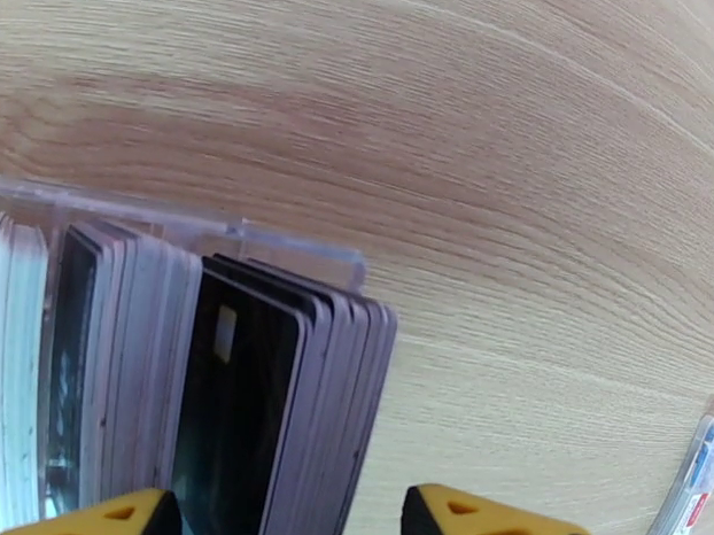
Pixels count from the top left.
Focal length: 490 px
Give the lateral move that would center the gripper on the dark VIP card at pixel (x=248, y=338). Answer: 0.9cm left
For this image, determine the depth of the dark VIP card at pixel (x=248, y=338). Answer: 8.7cm
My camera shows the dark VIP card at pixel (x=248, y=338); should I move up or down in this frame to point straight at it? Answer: up
